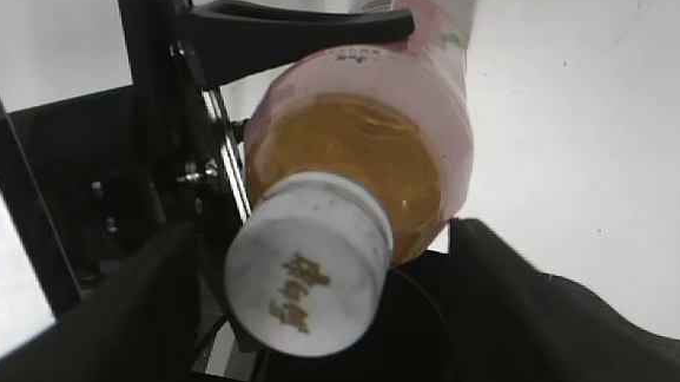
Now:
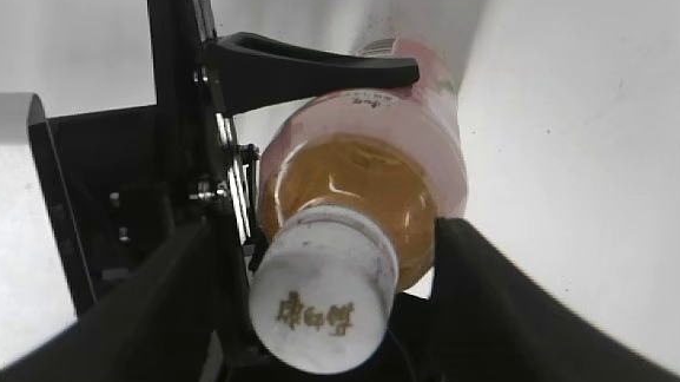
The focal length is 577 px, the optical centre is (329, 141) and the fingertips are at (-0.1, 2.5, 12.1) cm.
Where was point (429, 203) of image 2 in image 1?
[427, 163]
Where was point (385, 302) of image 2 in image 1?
[376, 277]
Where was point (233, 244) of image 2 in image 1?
[233, 225]
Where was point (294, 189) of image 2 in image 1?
[276, 159]
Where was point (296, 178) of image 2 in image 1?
[278, 148]
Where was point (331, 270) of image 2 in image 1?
[309, 243]
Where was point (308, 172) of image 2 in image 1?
[290, 140]
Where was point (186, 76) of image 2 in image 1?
[162, 50]
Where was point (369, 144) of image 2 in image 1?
[355, 103]
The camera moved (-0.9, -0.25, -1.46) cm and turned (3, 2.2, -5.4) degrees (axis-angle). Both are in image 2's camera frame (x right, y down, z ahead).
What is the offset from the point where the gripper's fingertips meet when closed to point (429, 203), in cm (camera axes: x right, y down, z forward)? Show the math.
Match in image 1: (427, 163)
Lens distortion: small
Corrected for the turn = (427, 163) rotated by (-3, -2.2, 5.4) degrees = (401, 201)
Shift in x = 401 − 429 = -28 px
Pixels from centre = 401 − 329 = 72 px
Depth = (focal length × move right − pixels from centre × move ahead) / shift = (577 × (-0.9) − 72 × (-1.46)) / (-28) = (-519.3 − (-105.12)) / (-28) = -414.18 / (-28) = 14.8 cm
Right of the camera = (x − centre x) × depth / focal length = (429 − 329) × 14.8 / 577 = 2.6 cm
Down from the camera = (y − centre y) × depth / focal length = (203 − 141) × 14.8 / 577 = 1.6 cm
Offset = (right, down, depth) − fingertips = (2.6, 1.6, 14.8) − (-0.1, 2.5, 12.1) = (2.7, -0.9, 2.7) cm
Would closing now pinch that exact spot? no
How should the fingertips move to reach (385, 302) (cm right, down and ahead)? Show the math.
Match in image 1: (376, 277)
Lens distortion: small
Corrected for the turn = (376, 277) rotated by (-3, -2.2, 5.4) degrees = (340, 312)
Shift in x = 340 − 385 = -45 px
Pixels from centre = 340 − 329 = 11 px
Depth = (focal length × move right − pixels from centre × move ahead) / shift = (577 × (-0.9) − 11 × (-1.46)) / (-45) = (-519.3 − (-16.06)) / (-45) = -503.24 / (-45) = 11.2 cm
Right of the camera = (x − centre x) × depth / focal length = (385 − 329) × 11.2 / 577 = 1.1 cm
Down from the camera = (y − centre y) × depth / focal length = (302 − 141) × 11.2 / 577 = 3.1 cm
Offset = (right, down, depth) − fingertips = (1.1, 3.1, 11.2) − (-0.1, 2.5, 12.1) = (1.2, 0.6, -0.9) cm
Would closing now pinch that exact spot? yes
